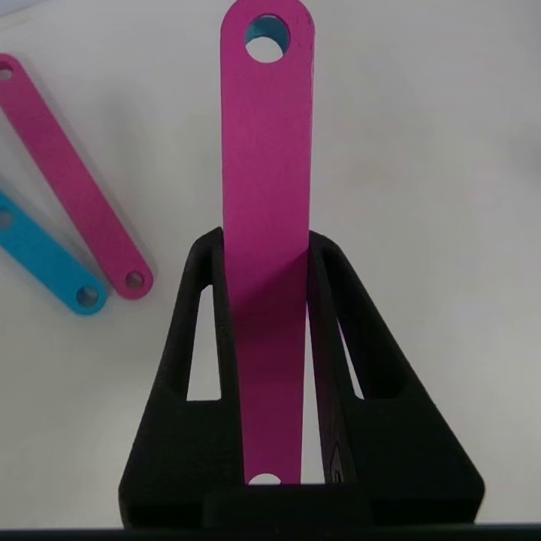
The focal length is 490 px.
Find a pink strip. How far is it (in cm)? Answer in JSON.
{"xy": [22, 104], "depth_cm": 22.4}
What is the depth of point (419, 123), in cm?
29.6
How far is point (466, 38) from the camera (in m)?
0.32
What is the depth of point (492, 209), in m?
0.30
